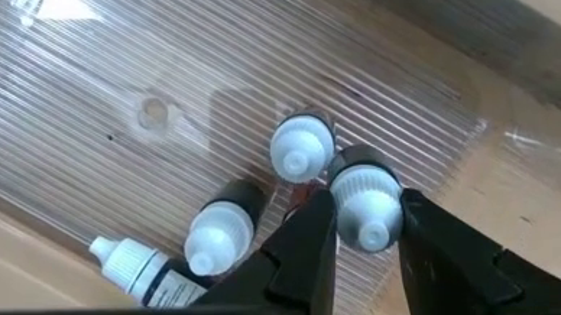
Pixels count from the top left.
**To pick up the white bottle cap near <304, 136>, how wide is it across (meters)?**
Roughly 0.018 metres.

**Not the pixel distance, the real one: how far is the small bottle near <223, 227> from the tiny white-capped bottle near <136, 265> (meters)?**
Approximately 0.041 metres.

